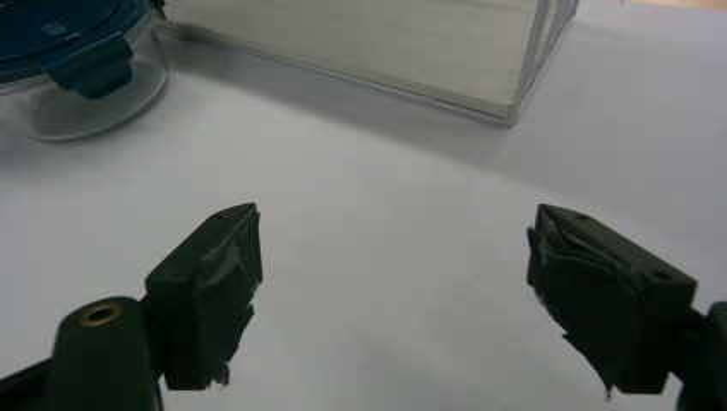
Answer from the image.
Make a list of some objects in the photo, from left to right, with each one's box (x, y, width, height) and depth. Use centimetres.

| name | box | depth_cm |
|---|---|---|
| glass container with blue lid | [0, 0, 166, 140] | 22.9 |
| clear acrylic box | [166, 0, 412, 125] | 26.8 |

